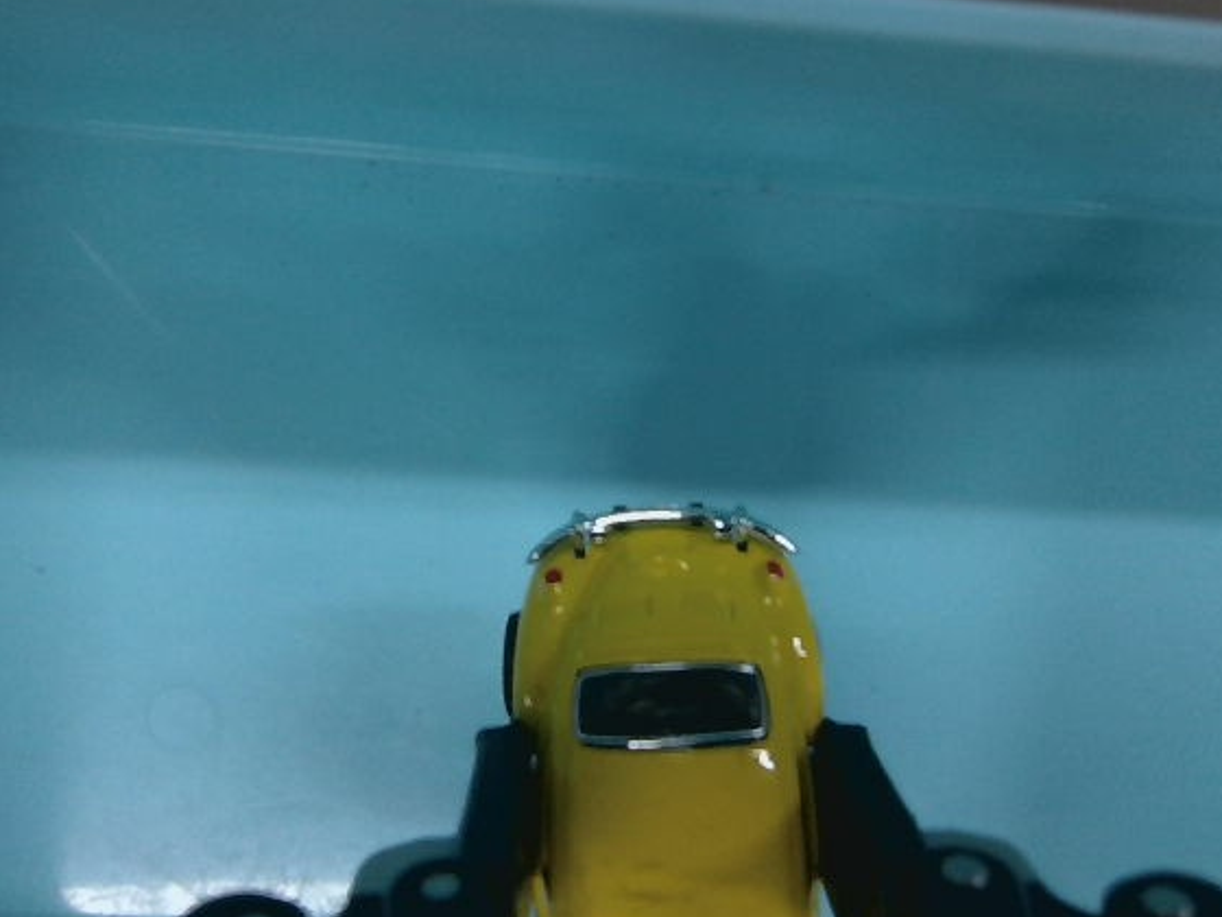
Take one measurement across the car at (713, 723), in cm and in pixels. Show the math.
Physical span ≈ 4.3 cm
Edges: (520, 723), (819, 723)
Apparent span = 819 − 520 = 299 px
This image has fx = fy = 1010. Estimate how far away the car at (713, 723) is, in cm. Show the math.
Depth = focal length × physical span ÷ apparent span = 1010 × 4.3 ÷ 299 = 14.5 cm
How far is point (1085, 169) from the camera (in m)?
0.158
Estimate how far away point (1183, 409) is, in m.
0.202
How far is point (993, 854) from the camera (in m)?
0.115
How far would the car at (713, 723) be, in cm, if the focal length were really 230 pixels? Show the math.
Depth = focal length × physical span ÷ apparent span = 230 × 4.3 ÷ 299 = 3.3 cm
